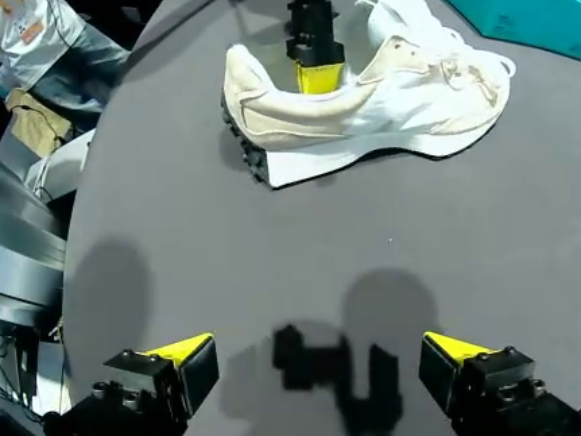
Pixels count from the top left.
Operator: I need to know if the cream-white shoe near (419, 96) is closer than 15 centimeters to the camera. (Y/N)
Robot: N
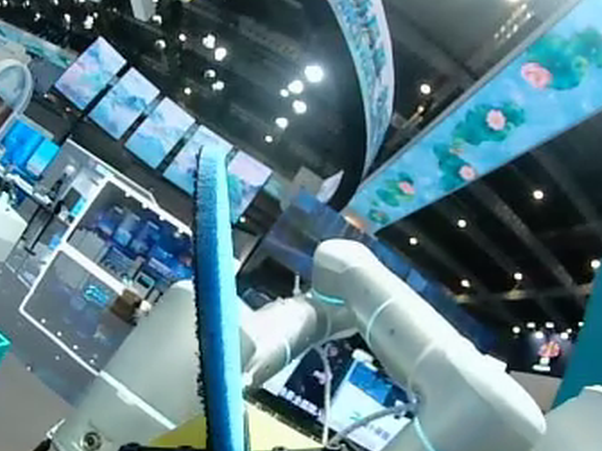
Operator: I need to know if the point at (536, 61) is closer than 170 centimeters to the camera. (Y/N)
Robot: N
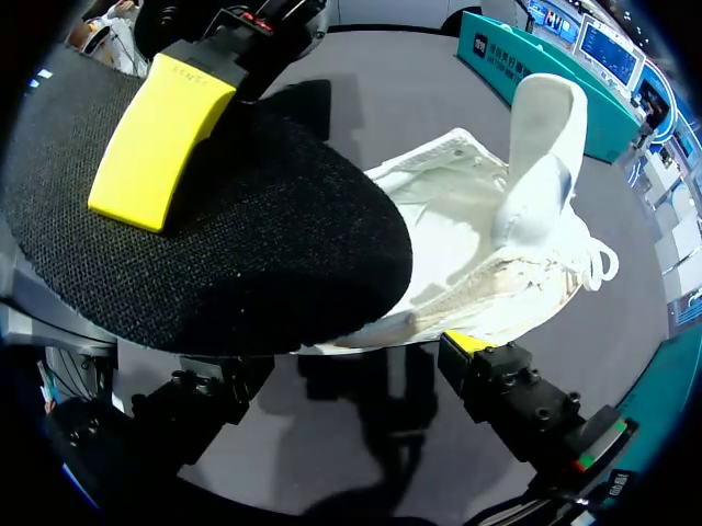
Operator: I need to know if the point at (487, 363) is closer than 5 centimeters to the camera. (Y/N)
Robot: N
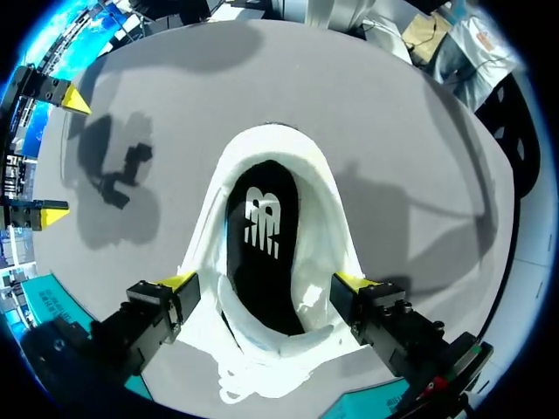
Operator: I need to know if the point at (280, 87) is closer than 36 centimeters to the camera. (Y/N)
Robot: Y
